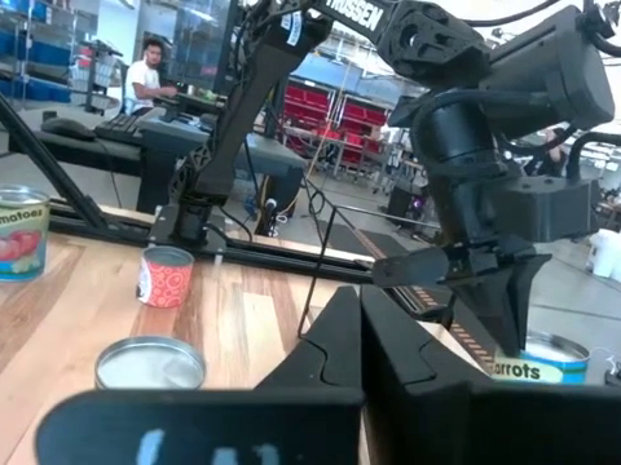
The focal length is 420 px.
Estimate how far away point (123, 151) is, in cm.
106.2
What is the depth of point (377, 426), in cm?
7.9
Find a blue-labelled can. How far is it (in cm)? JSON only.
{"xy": [554, 350], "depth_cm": 33.8}
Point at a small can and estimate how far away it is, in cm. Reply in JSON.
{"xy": [13, 204], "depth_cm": 46.8}
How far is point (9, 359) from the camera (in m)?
0.376
